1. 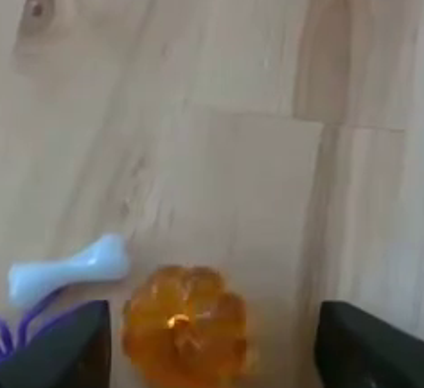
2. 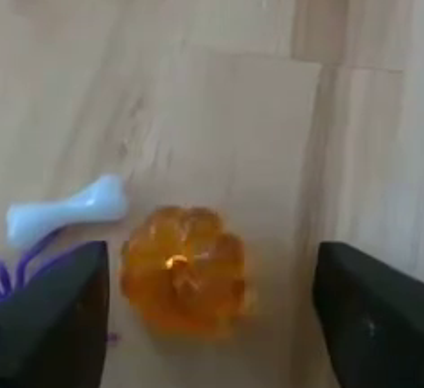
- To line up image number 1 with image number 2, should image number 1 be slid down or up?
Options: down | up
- up
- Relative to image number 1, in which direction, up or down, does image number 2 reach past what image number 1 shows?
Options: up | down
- down
